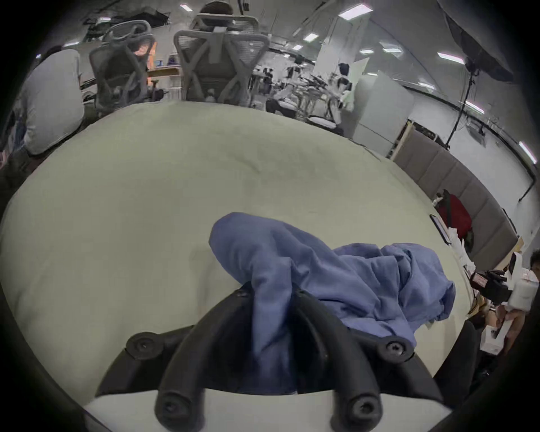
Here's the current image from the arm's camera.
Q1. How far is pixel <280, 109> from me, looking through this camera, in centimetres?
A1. The depth is 291.5 centimetres.

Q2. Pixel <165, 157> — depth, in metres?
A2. About 0.260 metres from the camera.

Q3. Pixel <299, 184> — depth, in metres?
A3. Around 0.301 metres.

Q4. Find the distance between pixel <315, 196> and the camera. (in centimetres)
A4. About 28.7 centimetres.

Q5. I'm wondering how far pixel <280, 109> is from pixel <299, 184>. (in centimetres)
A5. Best guess: 342.7 centimetres.

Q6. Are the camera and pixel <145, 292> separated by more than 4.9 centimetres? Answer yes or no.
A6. Yes.

